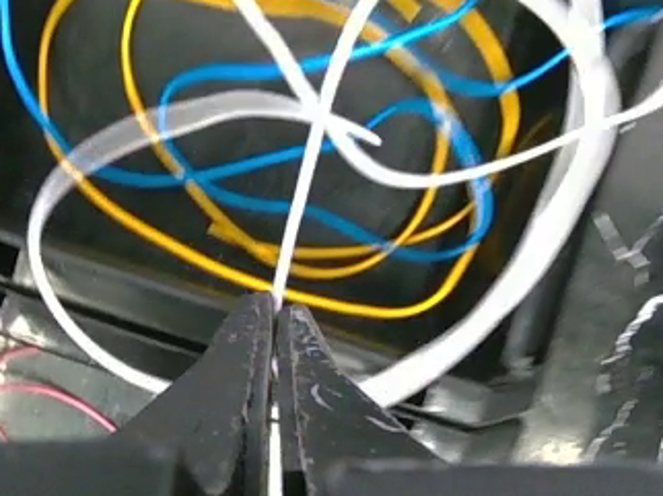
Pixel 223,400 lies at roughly 9 cm from the camera.
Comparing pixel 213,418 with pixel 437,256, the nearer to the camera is pixel 213,418.
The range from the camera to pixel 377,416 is 9 cm.
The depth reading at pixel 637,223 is 27 cm.
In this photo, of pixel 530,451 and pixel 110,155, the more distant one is pixel 530,451.
